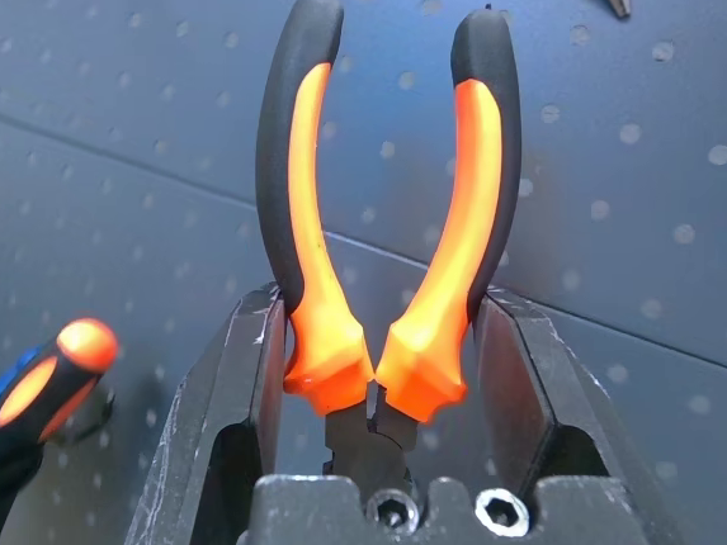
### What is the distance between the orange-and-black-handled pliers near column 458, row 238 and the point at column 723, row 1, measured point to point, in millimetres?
122 millimetres

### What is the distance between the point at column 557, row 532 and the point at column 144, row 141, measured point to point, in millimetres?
228 millimetres

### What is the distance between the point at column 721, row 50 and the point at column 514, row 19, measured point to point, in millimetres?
65 millimetres

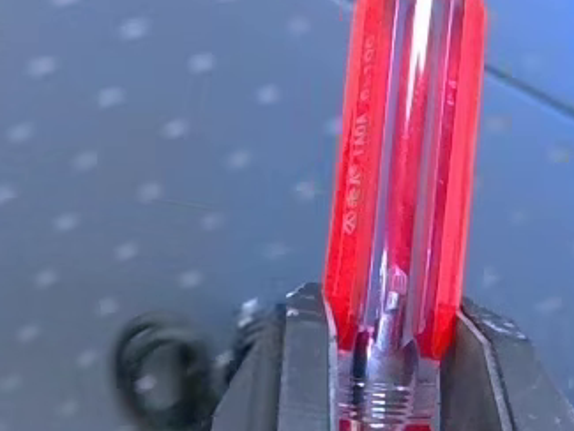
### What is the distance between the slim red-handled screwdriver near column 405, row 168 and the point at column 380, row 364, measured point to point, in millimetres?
33 millimetres

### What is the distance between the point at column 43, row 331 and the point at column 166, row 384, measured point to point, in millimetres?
68 millimetres

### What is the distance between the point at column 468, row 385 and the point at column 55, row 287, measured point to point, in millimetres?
203 millimetres

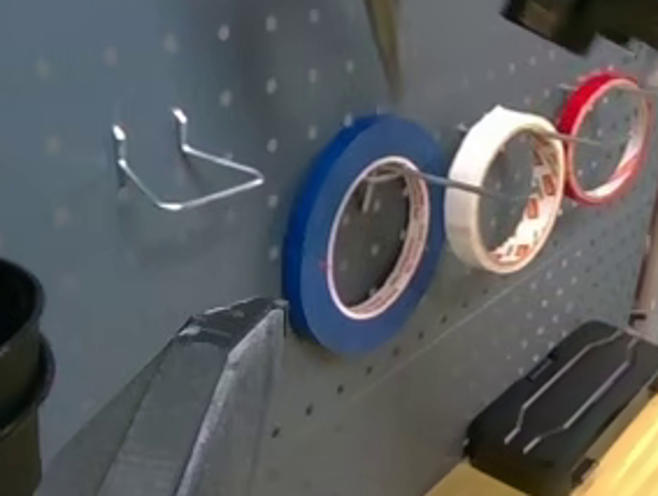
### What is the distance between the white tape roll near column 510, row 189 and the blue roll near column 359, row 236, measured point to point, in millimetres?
147 millimetres

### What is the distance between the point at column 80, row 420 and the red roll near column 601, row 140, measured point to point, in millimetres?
447 millimetres

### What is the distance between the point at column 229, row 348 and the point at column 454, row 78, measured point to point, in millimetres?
398 millimetres

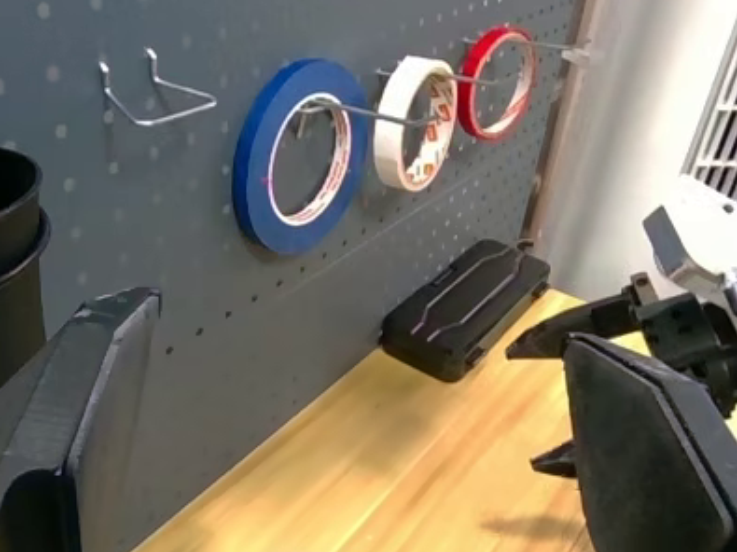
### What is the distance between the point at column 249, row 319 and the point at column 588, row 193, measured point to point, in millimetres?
809 millimetres

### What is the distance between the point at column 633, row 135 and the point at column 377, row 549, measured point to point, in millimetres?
764 millimetres

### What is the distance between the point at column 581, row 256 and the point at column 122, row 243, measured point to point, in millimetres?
958 millimetres

